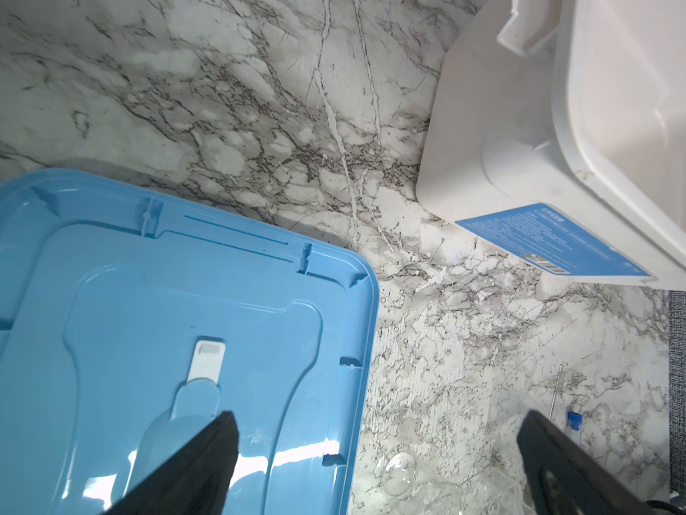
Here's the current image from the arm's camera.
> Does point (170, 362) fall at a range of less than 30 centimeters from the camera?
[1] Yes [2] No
[1]
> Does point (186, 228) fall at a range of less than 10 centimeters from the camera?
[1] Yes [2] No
[2]
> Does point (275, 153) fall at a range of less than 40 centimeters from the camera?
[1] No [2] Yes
[2]
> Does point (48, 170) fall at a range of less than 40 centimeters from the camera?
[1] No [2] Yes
[2]
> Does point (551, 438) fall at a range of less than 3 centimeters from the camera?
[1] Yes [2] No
[2]
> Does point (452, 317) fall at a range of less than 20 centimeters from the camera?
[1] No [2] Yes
[1]
